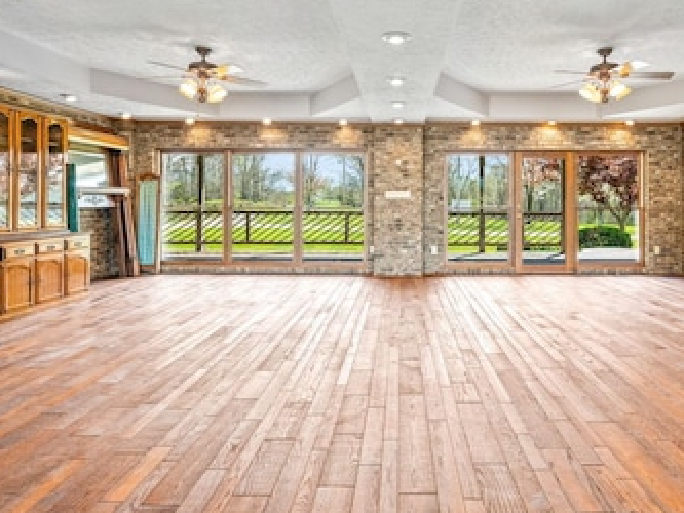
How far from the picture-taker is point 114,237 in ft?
29.4

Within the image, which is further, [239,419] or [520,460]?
[239,419]

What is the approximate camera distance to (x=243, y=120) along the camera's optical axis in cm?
843

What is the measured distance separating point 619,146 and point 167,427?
8.10 m

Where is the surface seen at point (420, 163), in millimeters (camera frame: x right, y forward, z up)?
(1358, 8443, 1602)

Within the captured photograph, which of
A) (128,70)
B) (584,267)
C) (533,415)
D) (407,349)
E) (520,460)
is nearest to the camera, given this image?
(520,460)

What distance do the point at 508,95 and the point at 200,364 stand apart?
605 cm

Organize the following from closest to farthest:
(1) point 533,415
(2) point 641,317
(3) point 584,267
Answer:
(1) point 533,415 < (2) point 641,317 < (3) point 584,267

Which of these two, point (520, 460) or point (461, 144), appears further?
point (461, 144)

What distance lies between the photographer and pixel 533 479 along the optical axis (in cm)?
227

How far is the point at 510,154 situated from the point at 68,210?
6679mm

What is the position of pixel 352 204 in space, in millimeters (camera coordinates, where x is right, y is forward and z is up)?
(243, 9162, 976)

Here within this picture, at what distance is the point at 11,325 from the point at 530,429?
5.05 m

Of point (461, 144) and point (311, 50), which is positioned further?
point (461, 144)

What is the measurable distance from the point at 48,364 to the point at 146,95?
13.7 feet

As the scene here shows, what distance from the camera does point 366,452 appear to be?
8.50ft

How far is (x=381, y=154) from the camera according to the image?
27.9 feet

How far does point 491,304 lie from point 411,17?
373 cm

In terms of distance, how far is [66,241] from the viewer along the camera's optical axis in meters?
6.77

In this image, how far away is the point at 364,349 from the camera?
4.32 m

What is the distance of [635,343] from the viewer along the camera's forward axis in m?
4.22

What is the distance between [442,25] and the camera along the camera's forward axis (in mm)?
3568

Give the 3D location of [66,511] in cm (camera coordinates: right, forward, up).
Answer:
(-105, 225, -98)
